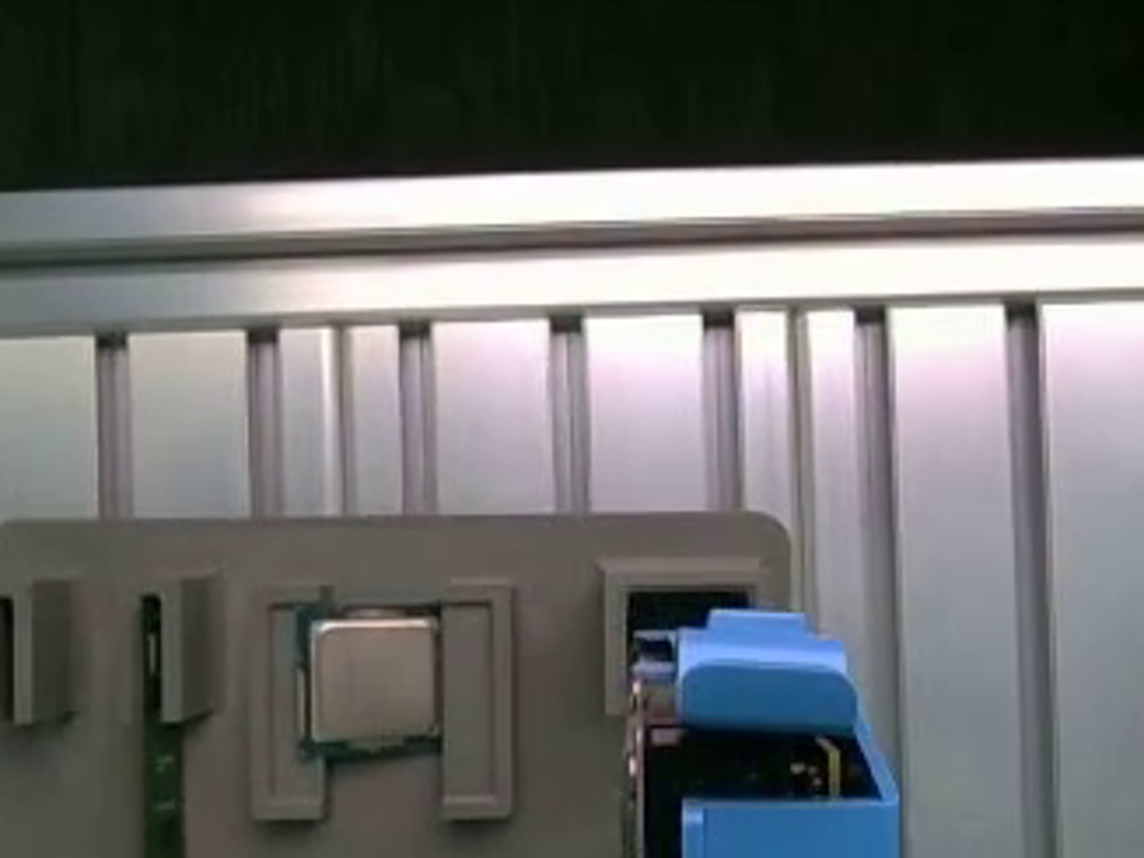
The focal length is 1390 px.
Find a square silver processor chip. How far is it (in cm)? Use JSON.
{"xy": [372, 667], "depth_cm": 34.1}
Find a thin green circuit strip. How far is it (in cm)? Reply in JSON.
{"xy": [162, 737], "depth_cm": 33.6}
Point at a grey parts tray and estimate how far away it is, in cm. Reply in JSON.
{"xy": [292, 828], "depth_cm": 35.0}
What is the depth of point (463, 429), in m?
0.359
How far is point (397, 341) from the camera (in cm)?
36.0
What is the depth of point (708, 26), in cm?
118.1
